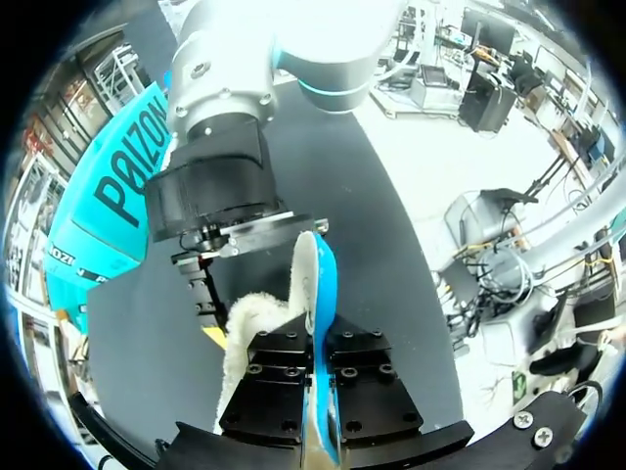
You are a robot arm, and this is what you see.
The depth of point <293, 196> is 25.2cm.
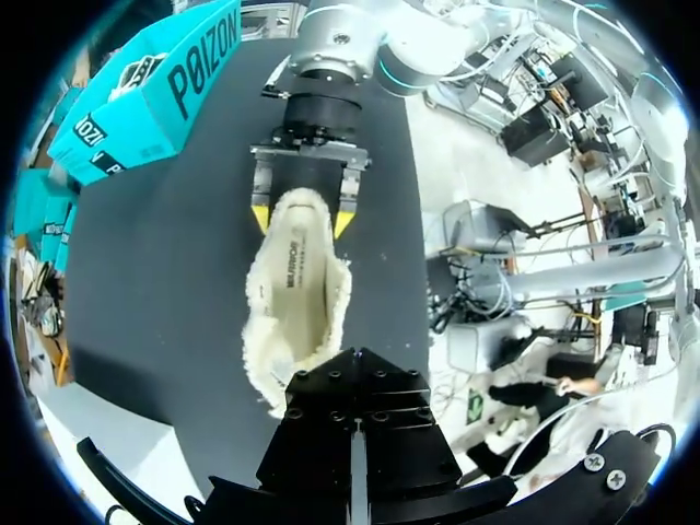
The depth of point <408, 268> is 31.8cm.
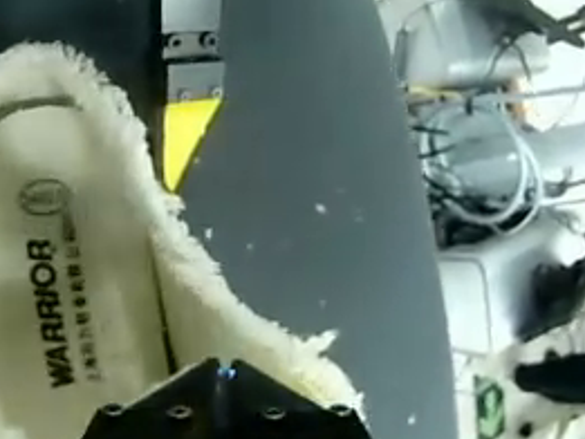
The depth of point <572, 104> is 140.1cm.
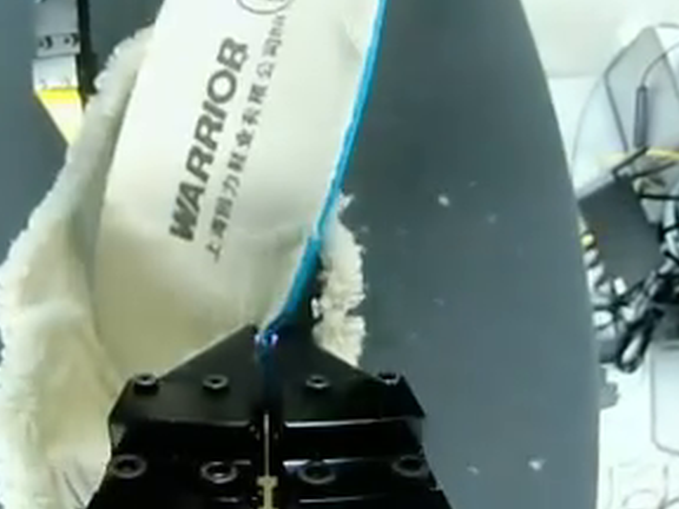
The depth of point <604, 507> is 86.1cm.
